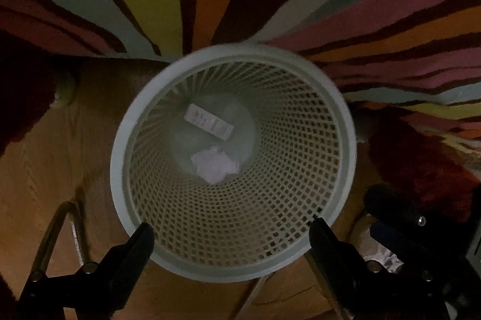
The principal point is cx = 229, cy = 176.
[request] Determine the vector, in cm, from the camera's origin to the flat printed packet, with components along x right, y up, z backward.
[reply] -3.5, 7.8, -34.0
